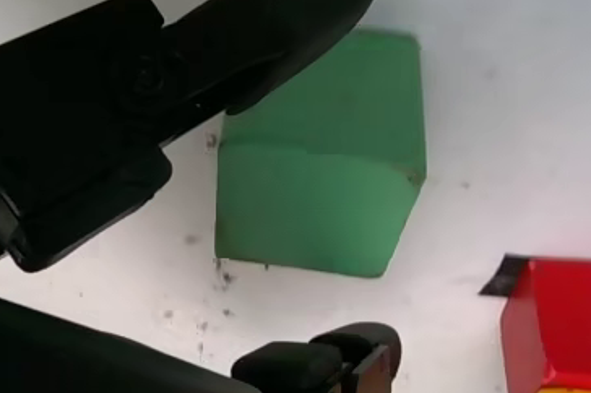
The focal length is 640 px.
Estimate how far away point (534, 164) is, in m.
0.198
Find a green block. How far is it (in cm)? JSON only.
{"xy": [320, 166], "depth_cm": 14.1}
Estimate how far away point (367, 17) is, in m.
0.167
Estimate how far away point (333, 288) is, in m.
0.271
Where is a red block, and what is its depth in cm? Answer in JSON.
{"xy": [586, 325], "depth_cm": 21.3}
